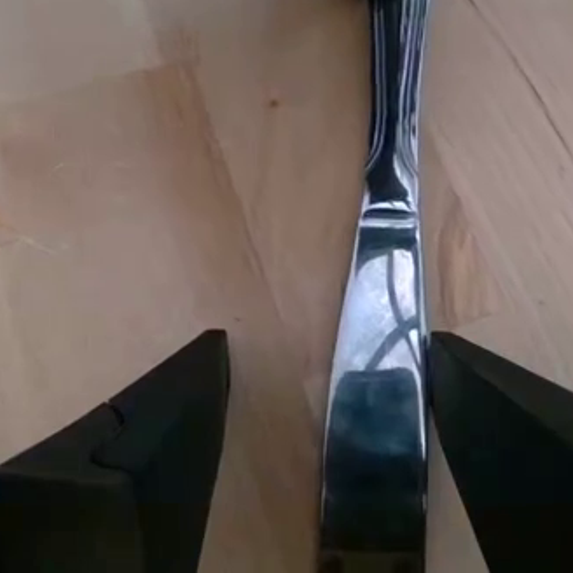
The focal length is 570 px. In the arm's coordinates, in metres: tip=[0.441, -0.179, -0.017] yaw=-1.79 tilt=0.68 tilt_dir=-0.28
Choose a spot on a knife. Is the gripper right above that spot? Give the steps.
Knife: pixel (379, 364)
Spot straight below the gripper: (331, 362)
Gap right in the picture ≈ 0.006 m
Gap up in the picture ≈ -0.003 m
Picture right, in the arm's axes = (cos(yaw), sin(yaw)) = (cos(-1.79), sin(-1.79)) = (-0.217, -0.976)
Picture up, in the arm's axes = (-sin(yaw), cos(yaw)) = (0.976, -0.217)
Move = gap right * picture right + gap up * picture up = 0.006 * (-0.217, -0.976) + (-0.003) * (0.976, -0.217) = (-0.004, -0.005) m
Goal = tip + move = (0.441, -0.179) + (-0.004, -0.005) = (0.437, -0.184) m
Length of the move = sqrt((-0.004)^2 + (-0.005)^2) = 0.006 m
Lined up (within 0.02 m)? 0.006 < 0.02, so yes
